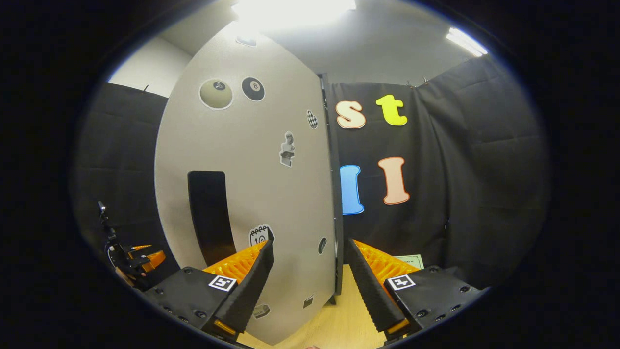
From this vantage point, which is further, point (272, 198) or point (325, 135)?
point (325, 135)

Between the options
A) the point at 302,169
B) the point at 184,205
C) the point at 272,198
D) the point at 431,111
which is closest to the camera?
the point at 184,205

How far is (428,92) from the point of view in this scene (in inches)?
27.90

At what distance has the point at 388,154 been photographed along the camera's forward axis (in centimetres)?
83.8

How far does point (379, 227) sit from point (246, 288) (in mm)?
886

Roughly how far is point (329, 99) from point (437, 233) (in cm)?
96.7

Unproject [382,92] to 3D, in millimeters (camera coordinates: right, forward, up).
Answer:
(525, 913, 683)

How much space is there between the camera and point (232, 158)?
161 millimetres

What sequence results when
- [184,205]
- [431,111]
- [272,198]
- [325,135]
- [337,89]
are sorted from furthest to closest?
[337,89] → [431,111] → [325,135] → [272,198] → [184,205]

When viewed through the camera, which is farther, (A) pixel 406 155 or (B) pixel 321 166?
(A) pixel 406 155

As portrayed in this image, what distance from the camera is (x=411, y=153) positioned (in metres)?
0.806

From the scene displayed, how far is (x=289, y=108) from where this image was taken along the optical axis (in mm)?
262

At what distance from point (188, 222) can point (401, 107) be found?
3.973 feet

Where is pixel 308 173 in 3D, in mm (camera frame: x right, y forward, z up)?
(-3, 298, 2)

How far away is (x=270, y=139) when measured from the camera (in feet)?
0.710

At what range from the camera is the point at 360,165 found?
2.814 feet

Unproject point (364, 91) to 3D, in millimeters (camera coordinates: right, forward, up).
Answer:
(393, 940, 683)

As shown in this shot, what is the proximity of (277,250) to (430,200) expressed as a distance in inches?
35.96

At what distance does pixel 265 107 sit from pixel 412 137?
94.8cm

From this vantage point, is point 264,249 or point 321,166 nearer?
point 264,249

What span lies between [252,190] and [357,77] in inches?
50.85

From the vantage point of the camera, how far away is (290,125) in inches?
10.36

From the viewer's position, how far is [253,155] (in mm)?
188
